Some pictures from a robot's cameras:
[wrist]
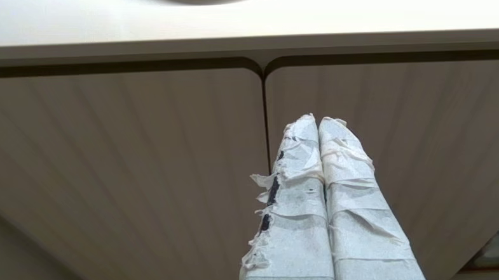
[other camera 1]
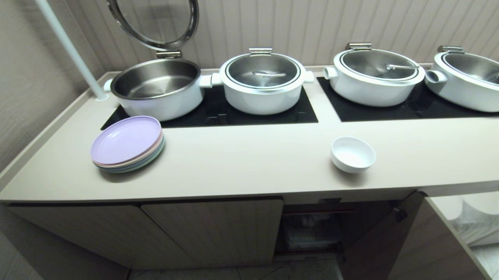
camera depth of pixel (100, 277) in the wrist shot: 92.2cm
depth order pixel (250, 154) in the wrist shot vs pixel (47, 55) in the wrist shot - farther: pixel (250, 154) in the wrist shot
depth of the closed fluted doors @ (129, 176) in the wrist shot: 57.1cm
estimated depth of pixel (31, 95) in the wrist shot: 44.6cm
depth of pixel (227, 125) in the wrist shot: 47.8cm
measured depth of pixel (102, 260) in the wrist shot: 82.9cm
